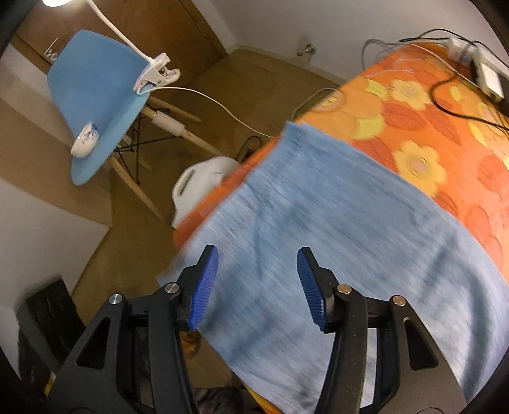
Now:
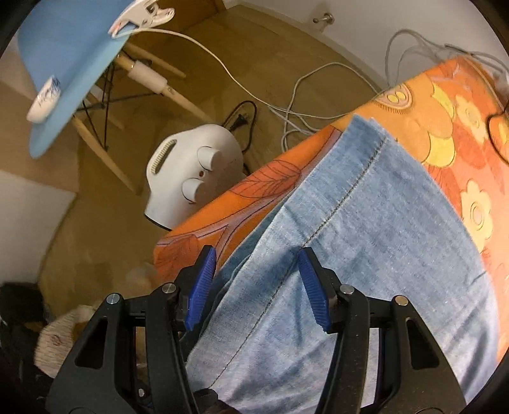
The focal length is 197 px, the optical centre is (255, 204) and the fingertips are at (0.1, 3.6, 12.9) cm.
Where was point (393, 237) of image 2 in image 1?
[321, 190]
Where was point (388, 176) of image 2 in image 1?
[311, 152]
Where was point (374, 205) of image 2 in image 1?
[304, 173]
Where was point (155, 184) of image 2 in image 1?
[179, 203]
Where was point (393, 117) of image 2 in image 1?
[323, 117]
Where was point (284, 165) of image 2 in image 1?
[249, 164]
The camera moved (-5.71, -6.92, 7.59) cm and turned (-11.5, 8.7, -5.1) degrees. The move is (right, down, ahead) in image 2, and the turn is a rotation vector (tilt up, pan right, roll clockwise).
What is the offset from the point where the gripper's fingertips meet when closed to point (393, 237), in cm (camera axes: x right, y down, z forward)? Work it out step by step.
Same point in image 1: (321, 190)
Lens distortion: too large to triangulate
Estimated depth ≈ 11.2 cm
Right of the camera ≈ 9.7 cm
Down from the camera ≈ 2.3 cm
From the fingertips = (right, down, depth) - fingertips = (9.7, 2.3, 11.2) - (0.1, 3.6, 12.9) = (9.6, -1.3, -1.7) cm
Between the fingers? no
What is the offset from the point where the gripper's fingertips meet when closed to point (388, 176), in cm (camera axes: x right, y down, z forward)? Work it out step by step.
Same point in image 1: (311, 152)
Lens distortion: too large to triangulate
Estimated depth ≈ 11.7 cm
Right of the camera ≈ 9.6 cm
Down from the camera ≈ -2.0 cm
From the fingertips = (right, down, depth) - fingertips = (9.6, -2.0, 11.7) - (0.1, 3.6, 12.9) = (9.5, -5.6, -1.2) cm
Between the fingers? no
